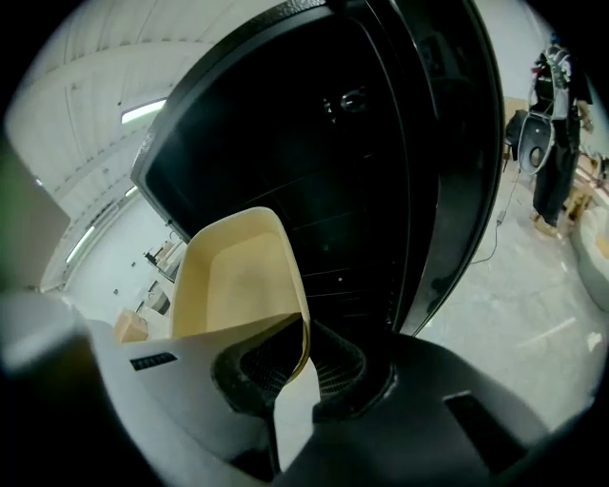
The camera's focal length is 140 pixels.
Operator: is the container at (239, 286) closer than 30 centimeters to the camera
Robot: Yes
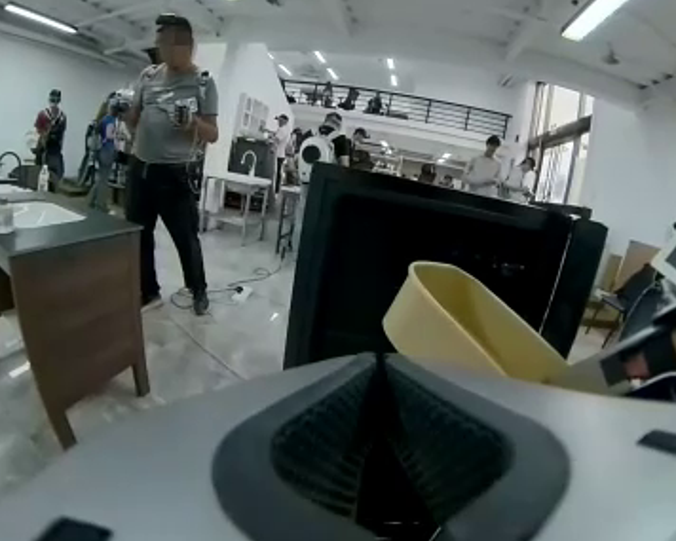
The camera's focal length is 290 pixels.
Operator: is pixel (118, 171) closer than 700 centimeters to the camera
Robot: Yes
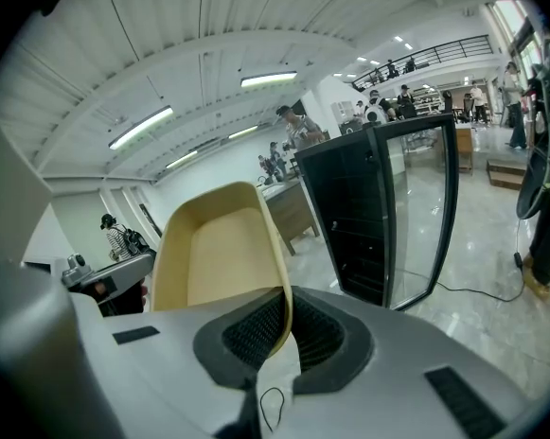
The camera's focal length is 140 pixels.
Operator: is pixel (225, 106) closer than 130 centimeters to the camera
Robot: No
